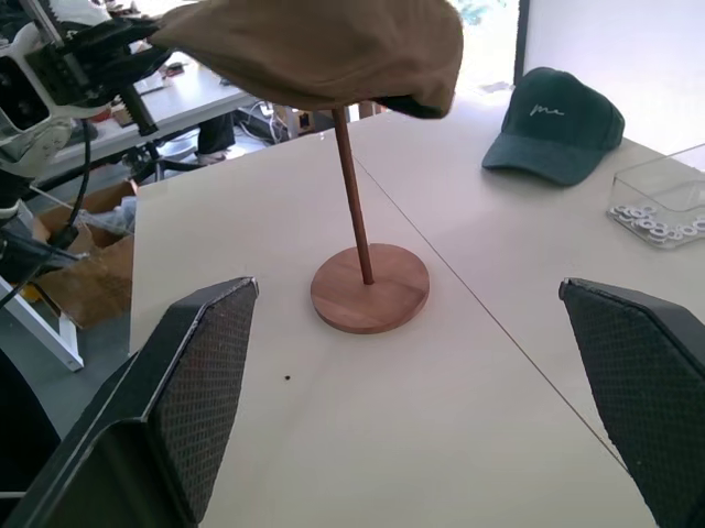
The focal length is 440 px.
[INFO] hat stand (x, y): 369,289
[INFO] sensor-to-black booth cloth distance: No black booth cloth visible
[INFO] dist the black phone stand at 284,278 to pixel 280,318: Can't see any black phone stand
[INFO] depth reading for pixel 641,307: 7.6 cm
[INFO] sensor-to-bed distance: Not in frame
